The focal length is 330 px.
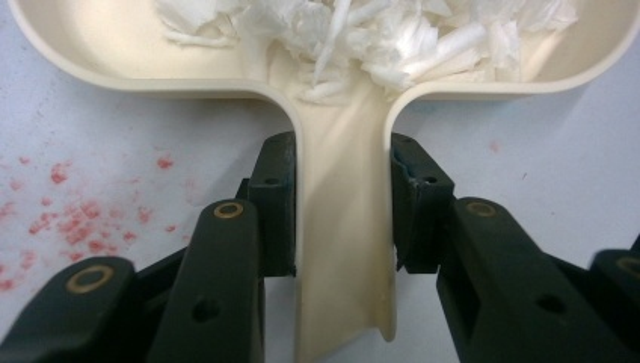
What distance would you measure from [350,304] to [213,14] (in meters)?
0.090

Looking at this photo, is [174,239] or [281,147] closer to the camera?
[281,147]

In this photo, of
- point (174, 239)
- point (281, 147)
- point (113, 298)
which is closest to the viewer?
point (113, 298)

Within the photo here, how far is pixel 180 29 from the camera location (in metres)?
0.095

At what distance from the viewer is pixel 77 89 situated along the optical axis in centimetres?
10.3

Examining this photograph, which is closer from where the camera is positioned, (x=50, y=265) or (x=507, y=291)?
(x=507, y=291)

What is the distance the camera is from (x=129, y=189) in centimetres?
10.4

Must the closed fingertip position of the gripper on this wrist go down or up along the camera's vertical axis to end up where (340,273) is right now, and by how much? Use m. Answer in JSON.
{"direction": "down", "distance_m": 0.030}

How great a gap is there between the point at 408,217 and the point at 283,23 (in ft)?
0.201

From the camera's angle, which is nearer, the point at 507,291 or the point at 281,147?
the point at 507,291

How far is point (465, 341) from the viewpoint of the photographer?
6.2cm

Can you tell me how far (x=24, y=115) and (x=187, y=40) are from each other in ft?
0.189

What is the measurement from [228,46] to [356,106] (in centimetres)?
4.2

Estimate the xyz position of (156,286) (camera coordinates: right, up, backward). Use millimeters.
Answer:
(-31, -20, -62)

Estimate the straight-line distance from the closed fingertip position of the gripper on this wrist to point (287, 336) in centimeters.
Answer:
5.9

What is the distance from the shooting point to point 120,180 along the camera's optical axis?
104 millimetres

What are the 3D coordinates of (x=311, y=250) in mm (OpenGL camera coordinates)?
(-2, -19, -91)

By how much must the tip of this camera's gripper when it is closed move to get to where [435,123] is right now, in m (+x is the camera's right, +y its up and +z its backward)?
(0.035, 0.016, -0.006)

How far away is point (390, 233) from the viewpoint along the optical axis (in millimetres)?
87

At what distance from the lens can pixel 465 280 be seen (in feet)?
0.207

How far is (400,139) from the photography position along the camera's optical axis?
90 millimetres

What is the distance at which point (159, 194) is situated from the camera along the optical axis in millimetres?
105

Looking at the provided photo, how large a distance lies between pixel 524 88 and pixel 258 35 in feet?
0.235

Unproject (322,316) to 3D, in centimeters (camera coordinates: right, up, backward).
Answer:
(0.1, -3.6, -8.7)

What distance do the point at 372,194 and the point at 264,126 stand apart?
0.041m

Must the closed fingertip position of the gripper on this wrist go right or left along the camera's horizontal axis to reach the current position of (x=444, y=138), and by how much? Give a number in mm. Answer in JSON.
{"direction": "right", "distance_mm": 39}

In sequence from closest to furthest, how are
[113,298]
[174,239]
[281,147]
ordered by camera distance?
[113,298]
[281,147]
[174,239]
